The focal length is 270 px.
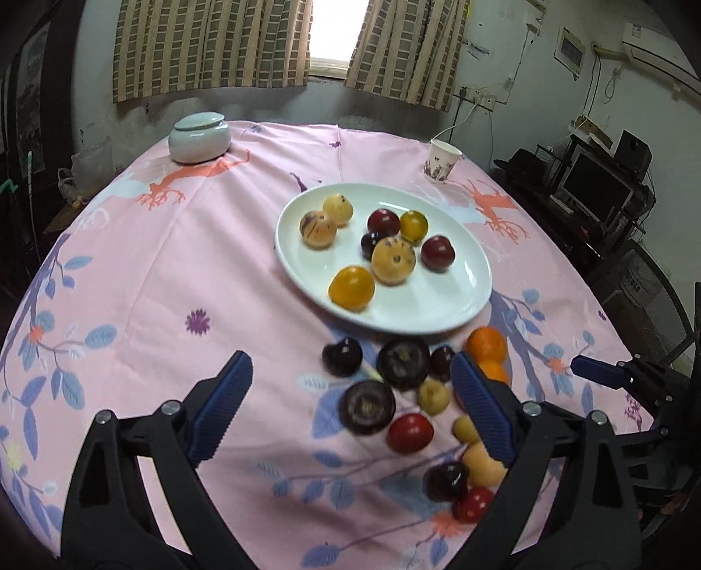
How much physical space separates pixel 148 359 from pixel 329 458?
168 millimetres

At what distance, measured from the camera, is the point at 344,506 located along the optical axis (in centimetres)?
13.2

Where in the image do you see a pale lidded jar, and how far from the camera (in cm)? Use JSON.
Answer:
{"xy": [200, 138], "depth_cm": 40.2}

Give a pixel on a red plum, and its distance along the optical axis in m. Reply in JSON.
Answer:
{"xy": [410, 432], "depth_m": 0.160}

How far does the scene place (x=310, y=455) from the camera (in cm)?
15.7

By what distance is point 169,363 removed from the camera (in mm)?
180

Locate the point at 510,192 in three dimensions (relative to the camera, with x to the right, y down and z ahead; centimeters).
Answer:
(80.2, -43.2, 113.3)

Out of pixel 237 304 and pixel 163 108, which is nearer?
pixel 237 304

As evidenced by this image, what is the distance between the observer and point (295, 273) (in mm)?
233

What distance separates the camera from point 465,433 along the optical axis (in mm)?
170

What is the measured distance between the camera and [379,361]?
0.687 ft

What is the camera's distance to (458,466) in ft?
0.475

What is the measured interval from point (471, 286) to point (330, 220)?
180 millimetres

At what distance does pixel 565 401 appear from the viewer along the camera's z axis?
0.678ft

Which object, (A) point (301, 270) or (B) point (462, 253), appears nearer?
(A) point (301, 270)

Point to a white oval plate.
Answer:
[438, 320]

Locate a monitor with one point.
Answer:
(596, 184)

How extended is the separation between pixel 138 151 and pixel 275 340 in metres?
1.369

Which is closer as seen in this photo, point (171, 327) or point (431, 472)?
point (431, 472)

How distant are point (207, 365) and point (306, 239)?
16.5 centimetres

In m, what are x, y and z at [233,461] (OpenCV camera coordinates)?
(-0.080, 0.126, 0.141)

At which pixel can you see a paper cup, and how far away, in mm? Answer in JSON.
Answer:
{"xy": [441, 160], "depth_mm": 491}
